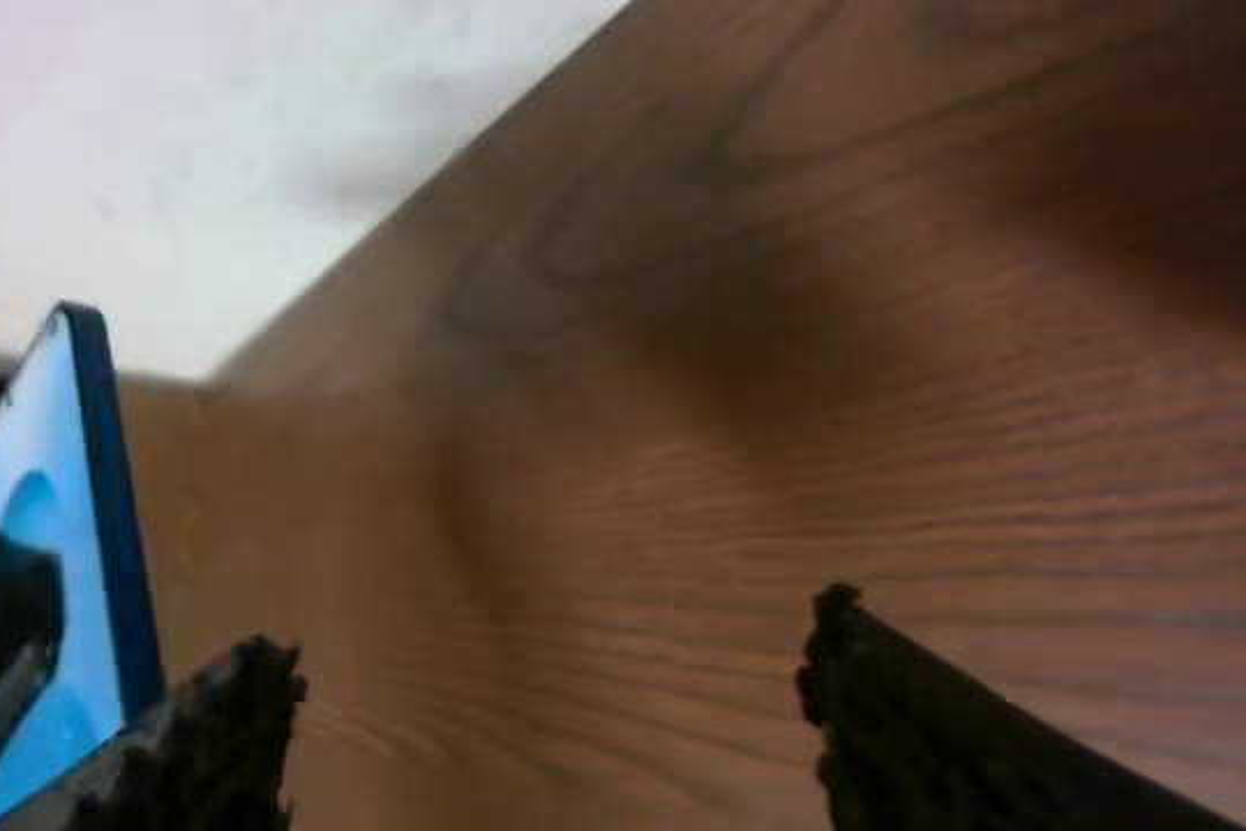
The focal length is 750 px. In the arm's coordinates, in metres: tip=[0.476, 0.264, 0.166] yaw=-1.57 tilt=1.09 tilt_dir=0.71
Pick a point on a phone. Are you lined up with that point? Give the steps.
Phone: pixel (47, 476)
Going straight down, the gripper lands at: (1026, 671)
Error right in the image ≈ -0.101 m
Error up in the image ≈ 0.039 m
Image right, in the arm's axes = (cos(yaw), sin(yaw)) = (cos(-1.57), sin(-1.57)) = (0.001, -1.000)
Image up, in the arm's axes = (-sin(yaw), cos(yaw)) = (1.000, 0.001)
Move = error right × image right + error up × image up = -0.101 × (0.001, -1.000) + 0.039 × (1.000, 0.001) = (0.039, 0.101) m
New position = tip + move = (0.476, 0.264) + (0.039, 0.101) = (0.515, 0.365) m
Distance to move = √(0.039² + 0.101²) = 0.108 m
Lined up (within 0.02 m)? 0.108 ≥ 0.02, so no
